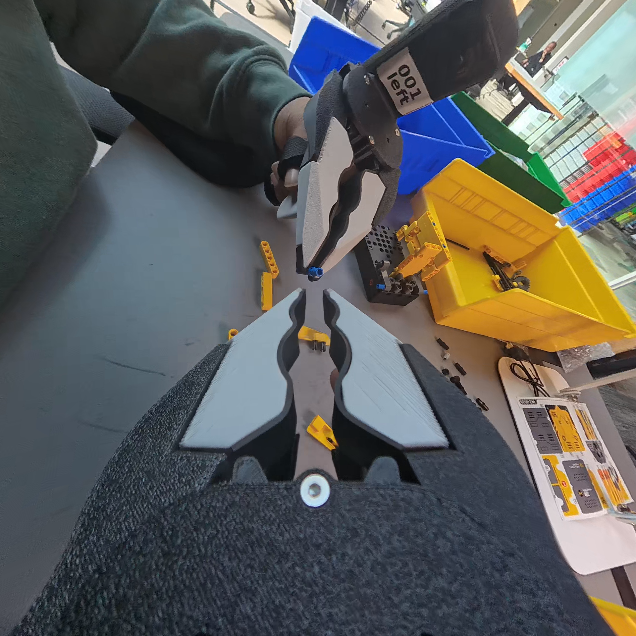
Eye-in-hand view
What is the distance between the camera and the spot at <528, 405> in mm? Leave out the unit.
339
What's the distance to the spot at <219, 263> from the camera position in mm? Leave out the unit.
241
State how much farther from the camera the spot at <484, 98> is than the spot at <71, 26>. Give it in mm. Leave out the unit.
3801
What's the camera's distance to the spot at <609, 608> in mm? Leave out the unit.
173
Along the viewing direction, how far away is the spot at <450, 240> in mm? Leave out the unit.
457
Please tell me the depth of the spot at <89, 358> as seen from the camera. Give it in mm. Leave out the unit.
168
Estimate how far the spot at <71, 26> lies from the spot at <609, 608> in the physical scene. Give it in mm. Leave out the unit.
602
